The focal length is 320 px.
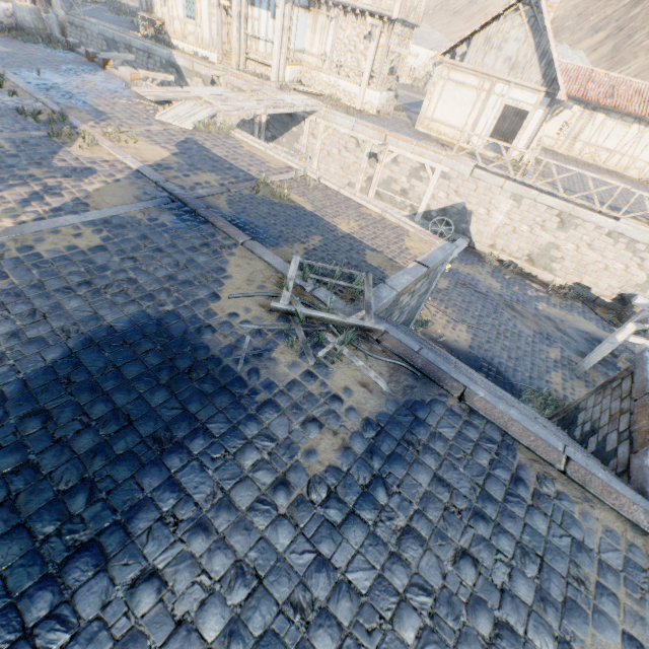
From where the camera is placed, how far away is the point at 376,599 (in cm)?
280

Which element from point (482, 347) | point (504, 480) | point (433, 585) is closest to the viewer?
point (433, 585)

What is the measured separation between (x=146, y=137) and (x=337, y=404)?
945cm

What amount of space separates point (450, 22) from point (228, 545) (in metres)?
111

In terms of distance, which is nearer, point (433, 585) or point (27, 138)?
point (433, 585)

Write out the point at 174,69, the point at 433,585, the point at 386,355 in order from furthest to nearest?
the point at 174,69
the point at 386,355
the point at 433,585

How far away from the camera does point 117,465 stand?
10.2 feet

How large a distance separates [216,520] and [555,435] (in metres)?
4.93

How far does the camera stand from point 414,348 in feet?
16.8

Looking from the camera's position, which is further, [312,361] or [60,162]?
[60,162]

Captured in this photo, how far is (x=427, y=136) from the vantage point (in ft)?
56.0

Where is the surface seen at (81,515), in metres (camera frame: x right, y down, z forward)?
(-2.09, 1.64, 2.79)

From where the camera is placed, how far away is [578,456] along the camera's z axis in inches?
169

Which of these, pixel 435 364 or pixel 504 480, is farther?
pixel 435 364

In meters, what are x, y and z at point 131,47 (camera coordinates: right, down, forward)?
(-11.72, -16.83, 19.69)

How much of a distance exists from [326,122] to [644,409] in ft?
55.0

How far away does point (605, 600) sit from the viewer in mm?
3162

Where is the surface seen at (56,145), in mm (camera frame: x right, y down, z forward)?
(-6261, -4178, 7574)

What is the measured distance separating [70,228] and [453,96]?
18089 millimetres

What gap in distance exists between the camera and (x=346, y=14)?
54.9ft

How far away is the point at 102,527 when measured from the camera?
109 inches

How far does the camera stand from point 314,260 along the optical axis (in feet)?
21.2

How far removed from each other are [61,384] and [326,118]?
17031mm
